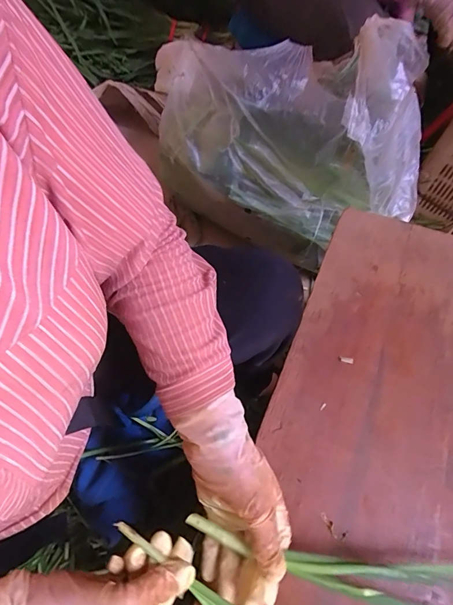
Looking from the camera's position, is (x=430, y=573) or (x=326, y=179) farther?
(x=326, y=179)

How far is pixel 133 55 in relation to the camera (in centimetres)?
102.5

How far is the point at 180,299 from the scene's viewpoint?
320 millimetres

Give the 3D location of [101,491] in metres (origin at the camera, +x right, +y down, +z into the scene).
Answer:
(-0.177, 0.268, 0.510)

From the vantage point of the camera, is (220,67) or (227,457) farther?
(220,67)

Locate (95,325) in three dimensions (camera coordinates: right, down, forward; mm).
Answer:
(-98, 17, 267)

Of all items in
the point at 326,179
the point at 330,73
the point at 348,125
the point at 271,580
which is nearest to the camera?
the point at 271,580

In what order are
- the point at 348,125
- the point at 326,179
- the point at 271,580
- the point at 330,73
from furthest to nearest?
the point at 326,179 > the point at 330,73 > the point at 348,125 > the point at 271,580

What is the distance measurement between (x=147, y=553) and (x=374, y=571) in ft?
0.65

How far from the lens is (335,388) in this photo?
0.45m

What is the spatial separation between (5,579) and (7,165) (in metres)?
0.30

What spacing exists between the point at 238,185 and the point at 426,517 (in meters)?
0.62

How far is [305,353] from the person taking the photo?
479 mm

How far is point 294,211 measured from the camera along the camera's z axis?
0.74 meters

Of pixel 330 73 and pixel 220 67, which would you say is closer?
pixel 220 67

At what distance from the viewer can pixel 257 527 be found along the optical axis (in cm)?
29.3

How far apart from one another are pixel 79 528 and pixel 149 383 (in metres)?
0.32

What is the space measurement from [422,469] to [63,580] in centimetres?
36.6

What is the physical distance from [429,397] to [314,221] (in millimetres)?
429

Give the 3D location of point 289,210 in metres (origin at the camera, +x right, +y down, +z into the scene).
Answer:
(0.132, -0.192, 0.748)

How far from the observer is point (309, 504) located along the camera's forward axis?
0.39 metres

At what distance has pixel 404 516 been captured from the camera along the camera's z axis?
375 mm

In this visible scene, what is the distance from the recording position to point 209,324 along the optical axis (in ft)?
1.10
